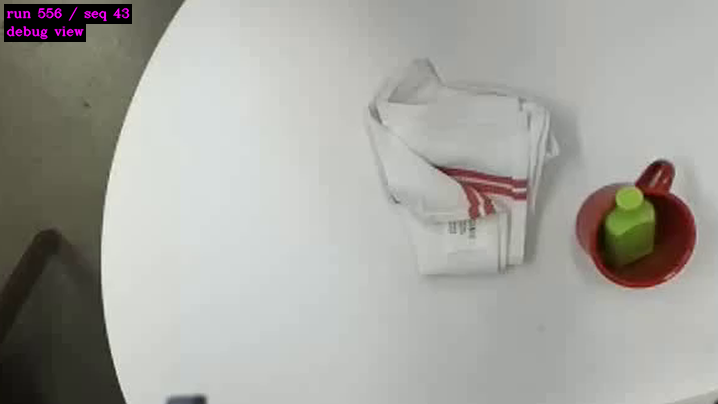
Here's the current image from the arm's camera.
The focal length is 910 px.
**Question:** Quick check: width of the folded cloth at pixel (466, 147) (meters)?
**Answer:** About 0.171 metres

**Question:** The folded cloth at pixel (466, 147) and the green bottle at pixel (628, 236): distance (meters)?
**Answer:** About 0.180 metres

